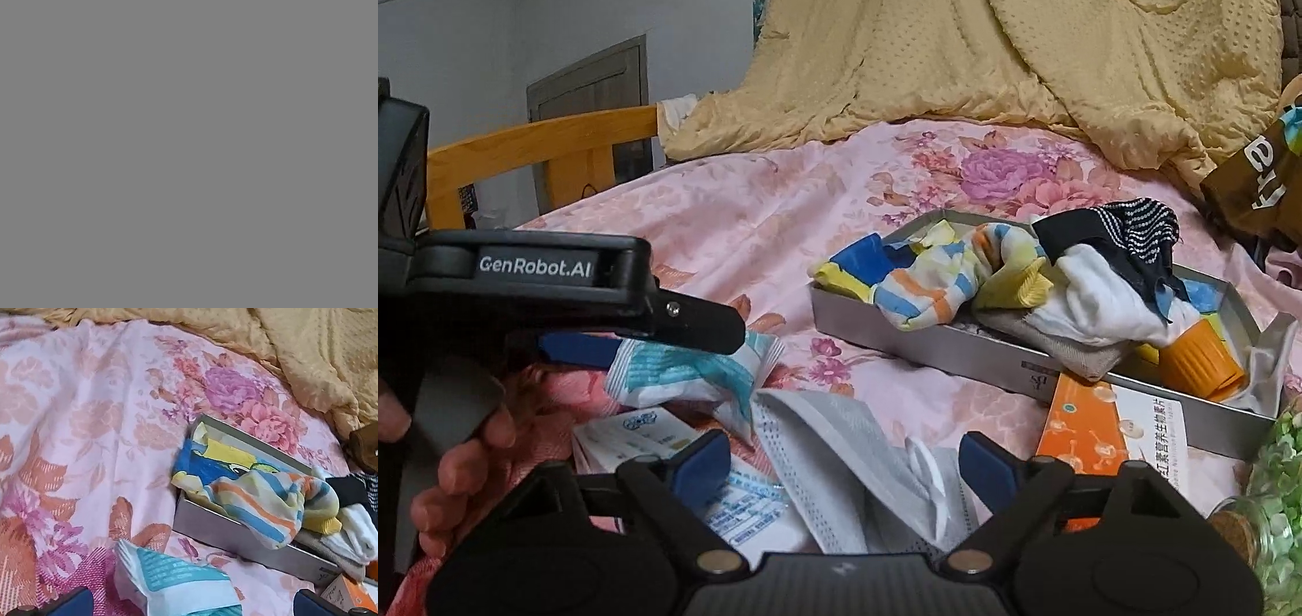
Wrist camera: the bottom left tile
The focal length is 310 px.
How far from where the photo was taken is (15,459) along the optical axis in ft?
0.421

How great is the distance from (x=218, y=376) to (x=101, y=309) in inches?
10.29

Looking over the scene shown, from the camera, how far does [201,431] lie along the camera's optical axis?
0.461 metres

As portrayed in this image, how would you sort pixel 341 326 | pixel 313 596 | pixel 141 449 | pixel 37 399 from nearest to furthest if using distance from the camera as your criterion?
pixel 313 596, pixel 37 399, pixel 141 449, pixel 341 326

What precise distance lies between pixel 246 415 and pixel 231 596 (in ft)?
1.471

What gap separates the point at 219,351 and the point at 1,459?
0.566m

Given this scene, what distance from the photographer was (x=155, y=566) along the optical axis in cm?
14.1

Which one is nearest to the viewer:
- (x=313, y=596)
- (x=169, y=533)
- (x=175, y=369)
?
(x=313, y=596)

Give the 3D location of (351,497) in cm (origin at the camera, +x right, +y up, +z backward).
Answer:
(16.8, -3.1, -29.0)

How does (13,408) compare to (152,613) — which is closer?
(152,613)

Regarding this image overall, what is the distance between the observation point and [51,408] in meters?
0.196

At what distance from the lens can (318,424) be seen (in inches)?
26.21

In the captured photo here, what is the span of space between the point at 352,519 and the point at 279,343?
20.21 inches

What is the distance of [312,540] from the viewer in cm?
28.8

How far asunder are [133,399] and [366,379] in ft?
2.086

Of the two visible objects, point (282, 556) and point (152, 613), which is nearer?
point (152, 613)

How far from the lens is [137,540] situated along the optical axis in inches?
8.46

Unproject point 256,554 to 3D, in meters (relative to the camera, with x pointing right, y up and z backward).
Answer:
(0.063, -0.085, -0.275)

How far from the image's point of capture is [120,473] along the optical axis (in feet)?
0.915

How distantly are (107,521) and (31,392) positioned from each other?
9.7 cm

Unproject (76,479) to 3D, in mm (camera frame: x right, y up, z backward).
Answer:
(-76, -10, -203)

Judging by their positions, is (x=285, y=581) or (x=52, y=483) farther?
(x=285, y=581)

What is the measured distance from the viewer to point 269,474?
0.313 m
